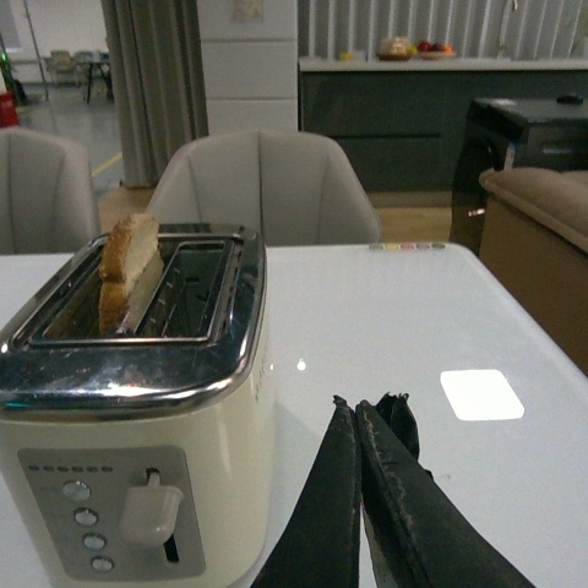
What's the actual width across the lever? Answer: 2.7 centimetres.
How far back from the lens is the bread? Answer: 31.6 centimetres.
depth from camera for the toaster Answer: 22.7 centimetres.
